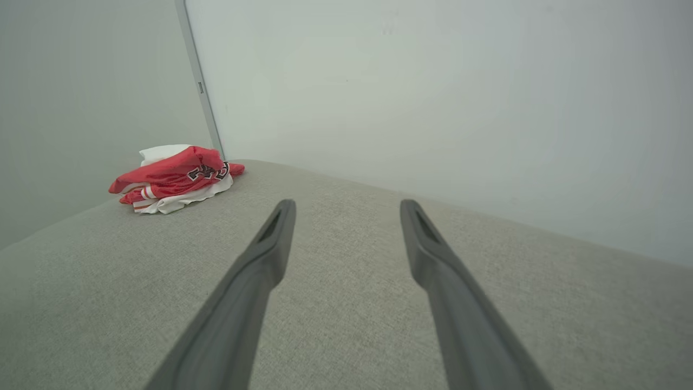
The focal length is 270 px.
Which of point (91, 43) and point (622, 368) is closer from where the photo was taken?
point (622, 368)

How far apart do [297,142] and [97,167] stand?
0.59 metres

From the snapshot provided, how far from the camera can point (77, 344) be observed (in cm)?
21.8

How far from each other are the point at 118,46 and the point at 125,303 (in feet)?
2.70

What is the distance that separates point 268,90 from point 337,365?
0.78 metres

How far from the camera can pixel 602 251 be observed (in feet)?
0.95

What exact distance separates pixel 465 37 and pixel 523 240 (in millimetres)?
363

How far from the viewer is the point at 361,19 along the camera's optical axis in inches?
21.72

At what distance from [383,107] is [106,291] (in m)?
0.56

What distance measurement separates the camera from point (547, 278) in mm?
251

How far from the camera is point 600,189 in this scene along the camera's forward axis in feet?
1.40

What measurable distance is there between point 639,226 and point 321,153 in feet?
2.23

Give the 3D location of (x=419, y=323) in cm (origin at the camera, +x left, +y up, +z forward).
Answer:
(-6.0, -10.6, 21.2)

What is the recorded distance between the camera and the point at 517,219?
1.714 ft

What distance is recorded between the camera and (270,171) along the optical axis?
0.56m

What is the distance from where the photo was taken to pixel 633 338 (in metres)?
0.19

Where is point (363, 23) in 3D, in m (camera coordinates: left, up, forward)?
(-0.037, 0.360, 0.552)

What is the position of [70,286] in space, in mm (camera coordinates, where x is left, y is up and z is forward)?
(310, -105, 279)

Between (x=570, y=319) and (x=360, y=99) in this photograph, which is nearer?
(x=570, y=319)

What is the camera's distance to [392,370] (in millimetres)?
181

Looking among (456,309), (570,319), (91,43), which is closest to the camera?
(456,309)

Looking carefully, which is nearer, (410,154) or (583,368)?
(583,368)

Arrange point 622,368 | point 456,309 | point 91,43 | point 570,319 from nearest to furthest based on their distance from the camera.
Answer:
point 456,309 → point 622,368 → point 570,319 → point 91,43
